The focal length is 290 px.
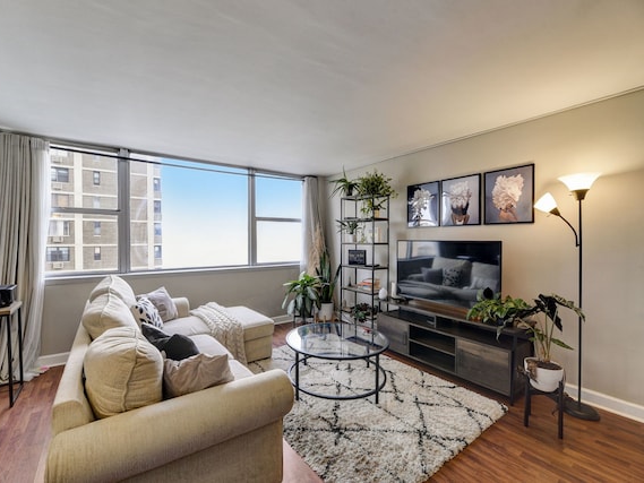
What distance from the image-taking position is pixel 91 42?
152 centimetres

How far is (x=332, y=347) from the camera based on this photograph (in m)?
2.59

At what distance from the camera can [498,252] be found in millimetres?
2659

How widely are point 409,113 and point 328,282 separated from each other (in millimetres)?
2771

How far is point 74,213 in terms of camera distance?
3112 mm

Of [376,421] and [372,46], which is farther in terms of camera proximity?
[376,421]

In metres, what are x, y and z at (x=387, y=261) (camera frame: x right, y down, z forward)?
(0.87, 0.27, 3.98)

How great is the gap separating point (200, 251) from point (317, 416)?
275 cm

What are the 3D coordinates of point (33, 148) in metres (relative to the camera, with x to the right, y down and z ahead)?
(-2.87, -0.92, 2.79)

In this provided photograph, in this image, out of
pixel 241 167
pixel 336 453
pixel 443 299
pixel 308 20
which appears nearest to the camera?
pixel 308 20

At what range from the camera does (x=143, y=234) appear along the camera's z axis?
11.7ft

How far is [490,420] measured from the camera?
2168mm

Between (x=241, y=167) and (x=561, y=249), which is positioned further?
(x=241, y=167)

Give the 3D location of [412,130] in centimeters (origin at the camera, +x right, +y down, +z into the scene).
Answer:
(88, -109, 295)

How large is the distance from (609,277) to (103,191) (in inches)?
192

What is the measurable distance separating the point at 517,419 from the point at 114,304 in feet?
9.59

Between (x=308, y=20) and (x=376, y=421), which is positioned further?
(x=376, y=421)

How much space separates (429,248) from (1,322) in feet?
13.7

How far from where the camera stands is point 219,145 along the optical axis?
3.31 metres

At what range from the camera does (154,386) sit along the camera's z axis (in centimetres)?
123

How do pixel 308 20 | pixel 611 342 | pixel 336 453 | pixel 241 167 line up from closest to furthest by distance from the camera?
pixel 308 20 → pixel 336 453 → pixel 611 342 → pixel 241 167

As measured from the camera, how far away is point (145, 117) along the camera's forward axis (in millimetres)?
2495

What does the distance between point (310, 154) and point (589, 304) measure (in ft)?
10.0
